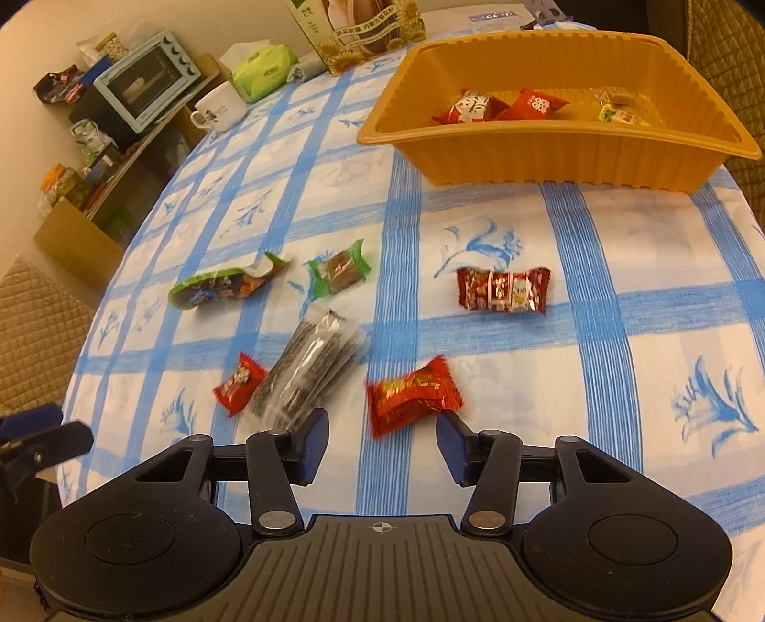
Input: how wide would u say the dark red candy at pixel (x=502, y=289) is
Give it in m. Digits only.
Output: 0.022
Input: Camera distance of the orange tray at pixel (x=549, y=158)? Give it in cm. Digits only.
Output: 19.6
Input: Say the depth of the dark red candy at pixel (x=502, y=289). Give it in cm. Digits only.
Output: 18.2
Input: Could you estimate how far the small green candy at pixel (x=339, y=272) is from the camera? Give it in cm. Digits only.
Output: 23.7
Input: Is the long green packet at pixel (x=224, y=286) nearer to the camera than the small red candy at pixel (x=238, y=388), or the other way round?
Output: small red candy
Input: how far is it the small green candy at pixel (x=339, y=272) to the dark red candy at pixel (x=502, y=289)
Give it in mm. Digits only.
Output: 109
